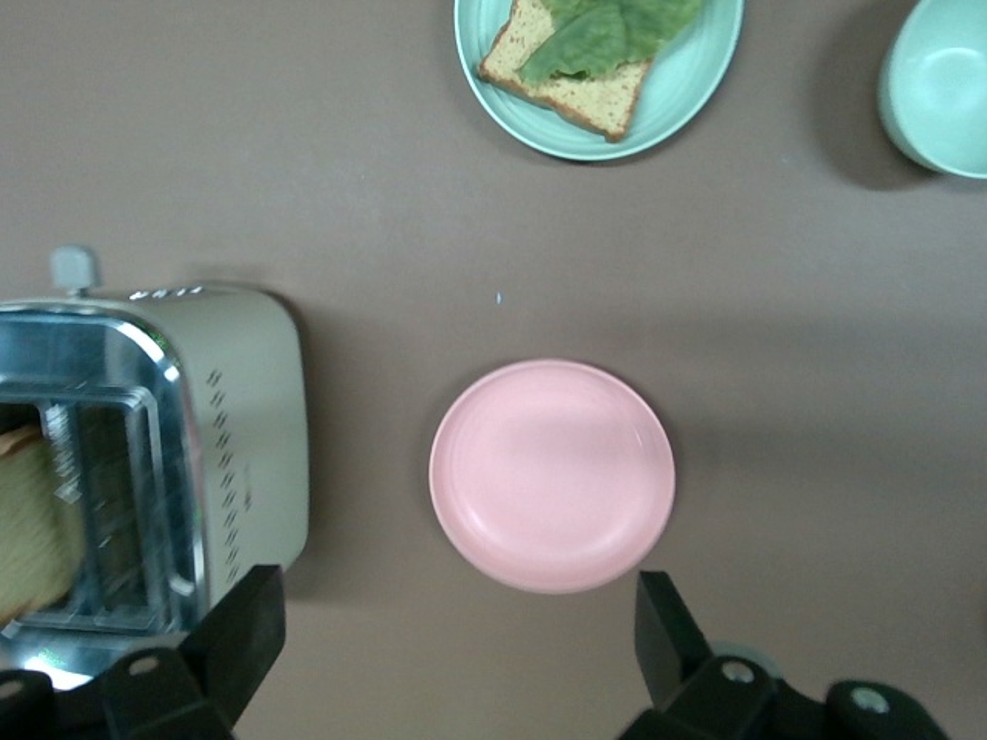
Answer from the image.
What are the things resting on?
They are on a plain, greyish-brown surface.

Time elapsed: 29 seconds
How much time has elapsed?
29 seconds

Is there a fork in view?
No, there is no fork in view.

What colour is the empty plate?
Pink

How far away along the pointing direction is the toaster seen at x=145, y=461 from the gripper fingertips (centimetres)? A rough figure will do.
Approx. 18 cm.

